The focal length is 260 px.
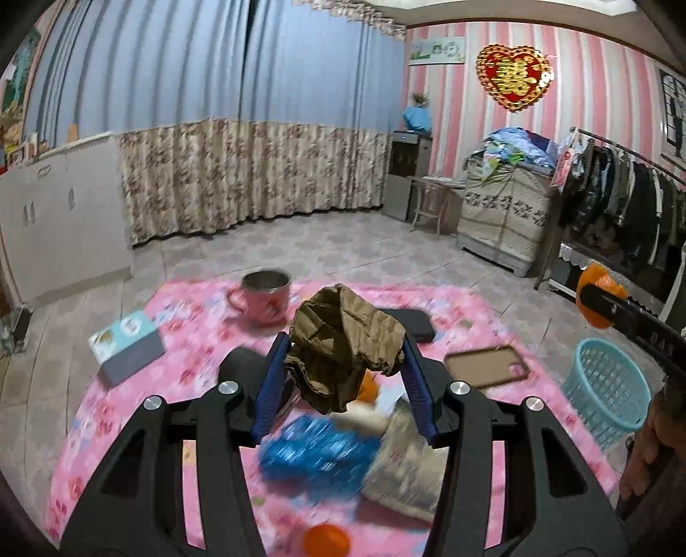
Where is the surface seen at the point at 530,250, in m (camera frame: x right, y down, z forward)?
(1.498, -0.180, 1.739)

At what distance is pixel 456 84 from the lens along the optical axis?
215.6 centimetres

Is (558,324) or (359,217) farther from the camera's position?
(359,217)

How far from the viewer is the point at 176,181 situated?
177.2 centimetres

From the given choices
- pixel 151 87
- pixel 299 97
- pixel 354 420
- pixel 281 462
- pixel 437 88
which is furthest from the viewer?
pixel 437 88

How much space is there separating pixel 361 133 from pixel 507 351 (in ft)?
9.190

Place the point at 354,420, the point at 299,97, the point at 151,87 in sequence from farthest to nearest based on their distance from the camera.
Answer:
1. the point at 299,97
2. the point at 151,87
3. the point at 354,420

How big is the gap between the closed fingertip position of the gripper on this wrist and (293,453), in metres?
0.137

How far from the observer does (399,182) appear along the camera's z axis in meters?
2.811

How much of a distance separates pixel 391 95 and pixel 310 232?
1989 mm

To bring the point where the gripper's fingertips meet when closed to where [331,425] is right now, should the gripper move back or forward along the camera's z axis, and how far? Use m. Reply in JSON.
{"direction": "forward", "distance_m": 0.090}

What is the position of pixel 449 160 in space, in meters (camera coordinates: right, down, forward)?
(1.164, -1.226, 2.557)

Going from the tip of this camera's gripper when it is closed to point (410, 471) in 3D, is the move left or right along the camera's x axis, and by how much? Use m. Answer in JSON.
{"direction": "right", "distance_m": 0.063}

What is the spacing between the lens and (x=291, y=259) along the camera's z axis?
175.3 cm

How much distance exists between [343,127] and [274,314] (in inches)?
103.81

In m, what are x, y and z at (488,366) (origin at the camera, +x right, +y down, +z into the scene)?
(0.225, 0.146, 0.349)

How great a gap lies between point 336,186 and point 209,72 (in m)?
1.790

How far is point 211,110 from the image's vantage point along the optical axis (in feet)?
5.374

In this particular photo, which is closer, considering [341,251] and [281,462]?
[281,462]

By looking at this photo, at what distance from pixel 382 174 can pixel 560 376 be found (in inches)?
109.14

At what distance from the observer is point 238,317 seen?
419 millimetres

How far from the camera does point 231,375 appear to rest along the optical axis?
248 mm

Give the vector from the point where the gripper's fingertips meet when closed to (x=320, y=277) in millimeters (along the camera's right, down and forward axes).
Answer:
(-132, -6, 1420)

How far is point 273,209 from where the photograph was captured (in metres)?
2.464

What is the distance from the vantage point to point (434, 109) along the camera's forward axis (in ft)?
8.129

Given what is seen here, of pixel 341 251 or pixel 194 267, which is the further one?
pixel 341 251

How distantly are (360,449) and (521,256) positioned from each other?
2164 millimetres
